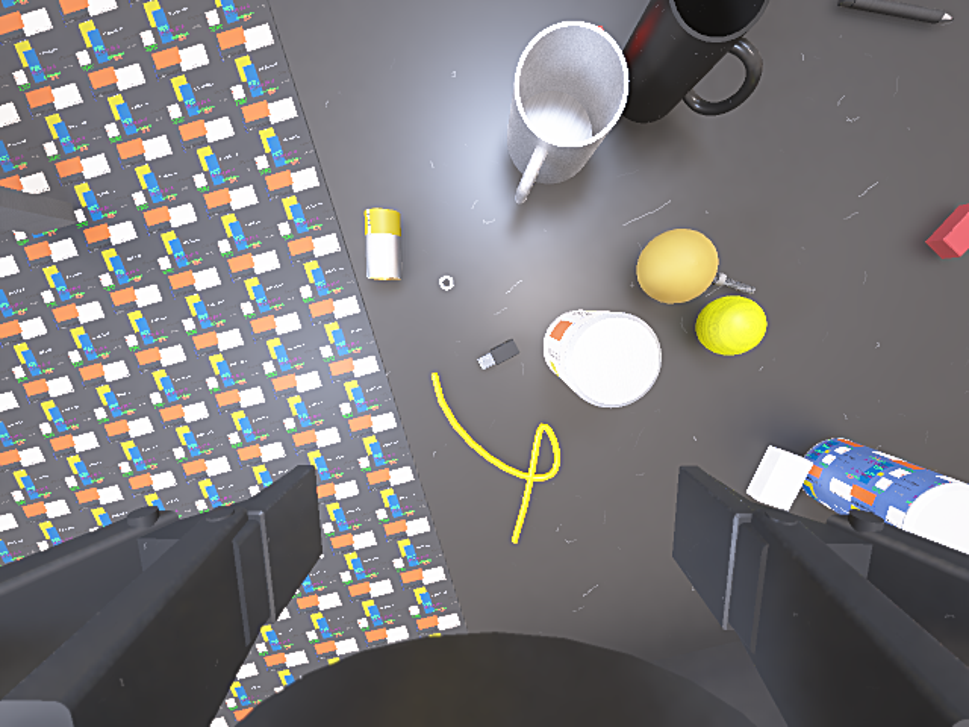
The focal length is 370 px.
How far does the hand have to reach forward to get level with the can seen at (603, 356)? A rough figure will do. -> Approximately 19 centimeters
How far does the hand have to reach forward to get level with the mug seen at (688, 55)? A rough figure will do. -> Approximately 21 centimeters
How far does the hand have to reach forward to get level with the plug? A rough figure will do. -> Approximately 28 centimeters
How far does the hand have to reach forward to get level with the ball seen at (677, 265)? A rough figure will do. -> Approximately 24 centimeters
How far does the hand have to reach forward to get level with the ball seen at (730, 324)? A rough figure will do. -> Approximately 25 centimeters
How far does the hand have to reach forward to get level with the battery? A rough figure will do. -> Approximately 26 centimeters
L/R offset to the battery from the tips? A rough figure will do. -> Left by 10 centimeters
